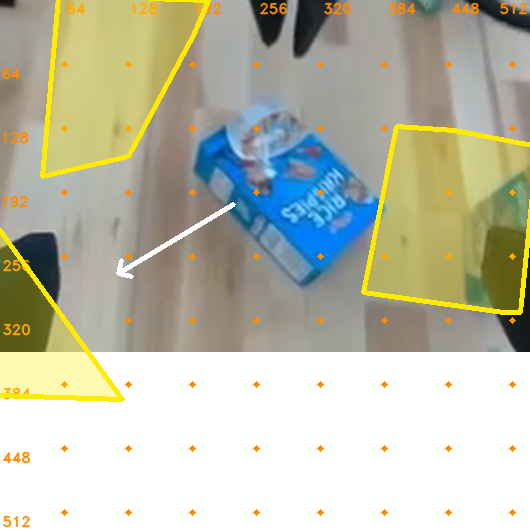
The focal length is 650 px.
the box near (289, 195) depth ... 0.452m
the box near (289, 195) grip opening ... 0.086m
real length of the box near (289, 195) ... 0.122m
